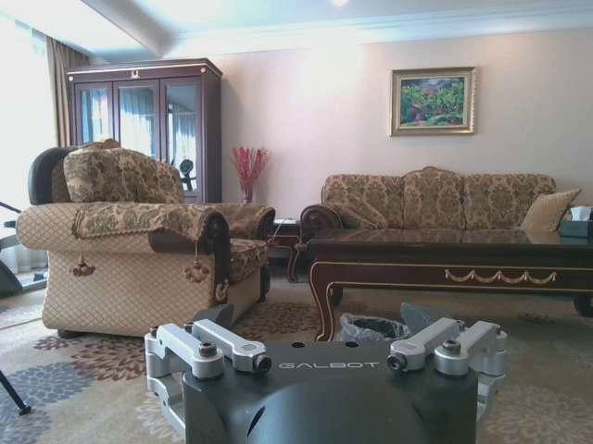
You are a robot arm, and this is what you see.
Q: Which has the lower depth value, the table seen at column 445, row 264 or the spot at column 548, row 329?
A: The table seen at column 445, row 264 sits closer.
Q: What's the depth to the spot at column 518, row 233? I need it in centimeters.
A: Close to 202.0 centimeters.
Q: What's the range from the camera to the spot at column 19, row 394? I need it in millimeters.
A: Maybe 1263 millimeters.
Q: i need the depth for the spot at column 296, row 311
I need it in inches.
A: It's roughly 89.5 inches from the lens.
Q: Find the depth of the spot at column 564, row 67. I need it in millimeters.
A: 3305 millimeters.
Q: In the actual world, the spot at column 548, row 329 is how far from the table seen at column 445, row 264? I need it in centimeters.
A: My estimate is 84.5 centimeters.
